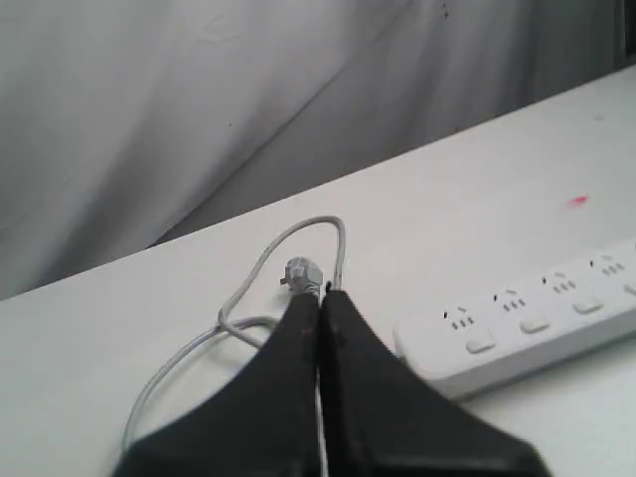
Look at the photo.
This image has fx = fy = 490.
Point (537, 384) lies at roughly 331 millimetres from the camera.
The estimated distance from point (221, 98) to point (429, 124) is 494 millimetres.
Comparing how far point (616, 123) and point (221, 98) are from the camera, the nearer is point (616, 123).
The depth of point (429, 124) is 1121 millimetres.
Along the camera's viewing axis, point (163, 23) is 801 millimetres out.
From the lens, point (169, 386) is about 418 millimetres away.
The range from the camera to point (278, 236) is 624 millimetres.
A string stretched from point (537, 384) to point (163, 23) would measure 748 millimetres.
